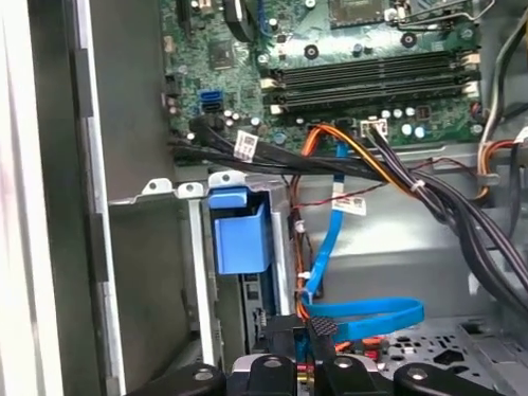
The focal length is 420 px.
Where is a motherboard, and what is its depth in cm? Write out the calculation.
Pixel: (303, 21)
Endpoints: (162, 32), (477, 32)
Size in pixels = 477 - 162 = 315 px
Real size ≈ 24.8 cm
Depth = focal length × real size / size in pixels = 420 × 24.8 / 315 = 33.1 cm
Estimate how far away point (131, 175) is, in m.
0.25
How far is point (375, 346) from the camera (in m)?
0.31
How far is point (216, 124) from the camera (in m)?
0.32
